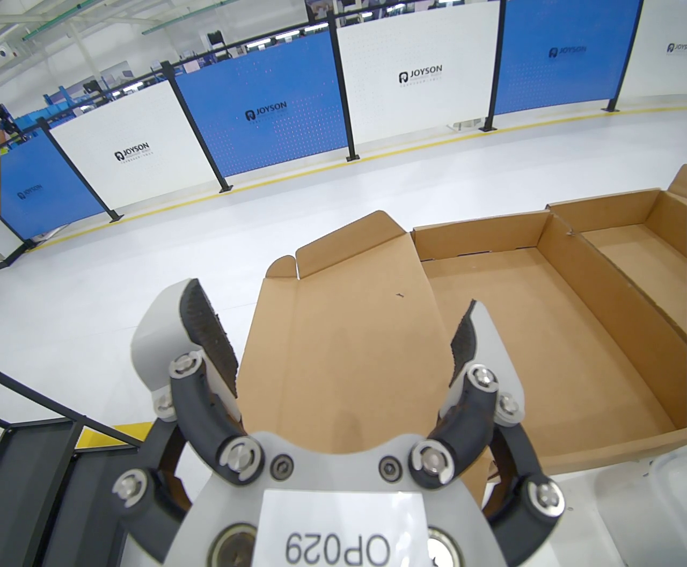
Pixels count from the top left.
Input: Camera distance of point (500, 406) (m)?
Output: 0.08 metres
Input: What distance separates point (205, 174) from the camera (m)?
Output: 2.60 metres
Input: Between point (413, 89) and point (217, 412), which is further from where the shot was taken?
Output: point (413, 89)
Input: Depth estimate for point (313, 358), please. Use m.
Output: 0.31 metres
Input: What distance is point (139, 297) from the camera at (m)?
Output: 1.63 metres
